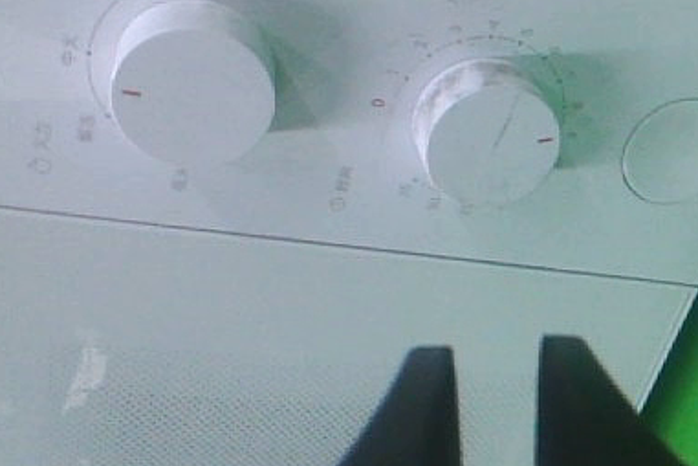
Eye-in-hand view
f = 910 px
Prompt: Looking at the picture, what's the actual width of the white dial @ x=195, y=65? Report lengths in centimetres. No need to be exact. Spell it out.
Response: four centimetres

